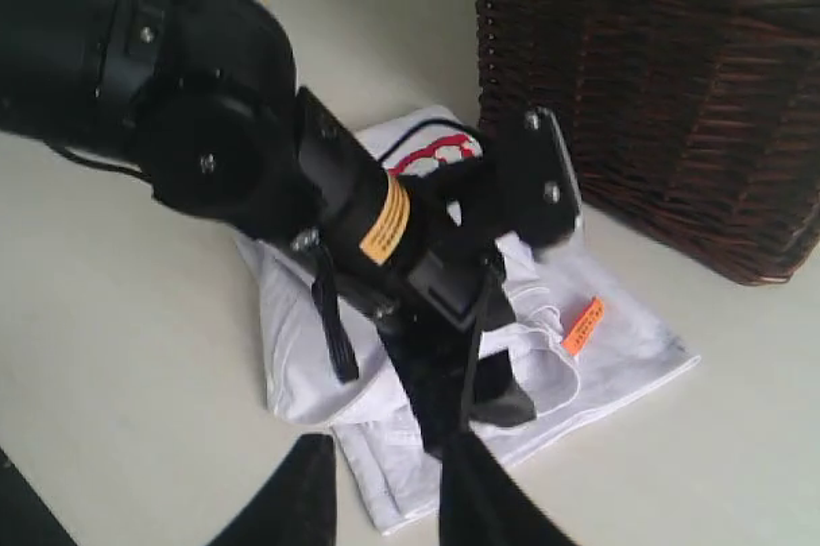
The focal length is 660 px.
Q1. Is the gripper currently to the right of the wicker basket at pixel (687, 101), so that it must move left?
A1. No

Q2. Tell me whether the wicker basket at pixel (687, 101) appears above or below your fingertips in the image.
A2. Above

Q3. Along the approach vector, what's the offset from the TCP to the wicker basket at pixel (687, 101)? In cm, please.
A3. 34.1 cm

